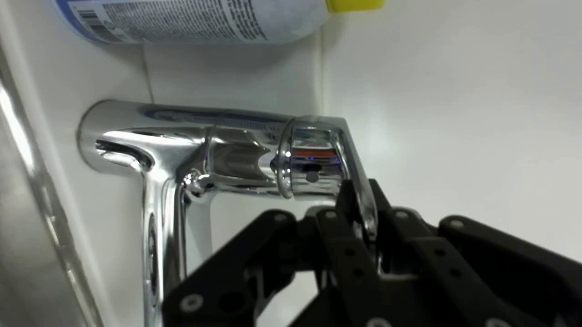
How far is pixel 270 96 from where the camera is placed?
0.262 metres

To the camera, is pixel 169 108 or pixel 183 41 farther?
pixel 169 108

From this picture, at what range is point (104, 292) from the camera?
278mm

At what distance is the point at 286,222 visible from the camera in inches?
4.70

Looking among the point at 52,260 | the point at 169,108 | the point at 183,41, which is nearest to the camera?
the point at 183,41

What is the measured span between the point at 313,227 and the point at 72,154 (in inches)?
7.93

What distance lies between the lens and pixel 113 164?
24.0 cm

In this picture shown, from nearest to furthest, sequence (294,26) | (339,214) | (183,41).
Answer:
(339,214)
(294,26)
(183,41)

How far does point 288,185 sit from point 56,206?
174mm

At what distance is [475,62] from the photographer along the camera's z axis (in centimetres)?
21.5

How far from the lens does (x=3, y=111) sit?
21.1cm

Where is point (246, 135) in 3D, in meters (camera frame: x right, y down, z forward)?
(-0.029, -0.018, 0.200)

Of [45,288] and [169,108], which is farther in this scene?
[45,288]

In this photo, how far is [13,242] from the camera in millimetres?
267

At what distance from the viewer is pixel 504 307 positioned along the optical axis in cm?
7.4

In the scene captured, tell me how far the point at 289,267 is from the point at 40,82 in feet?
0.663

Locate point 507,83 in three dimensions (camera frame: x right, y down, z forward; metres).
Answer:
(0.137, -0.052, 0.214)

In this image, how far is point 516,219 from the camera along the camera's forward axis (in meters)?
0.247

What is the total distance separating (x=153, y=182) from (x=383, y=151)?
0.167m

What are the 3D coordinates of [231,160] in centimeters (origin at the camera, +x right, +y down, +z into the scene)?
(-3.8, -0.2, 20.0)

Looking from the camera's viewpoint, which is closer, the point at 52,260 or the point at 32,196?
the point at 32,196

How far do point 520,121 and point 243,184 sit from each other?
0.609 feet

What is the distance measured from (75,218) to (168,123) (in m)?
0.106
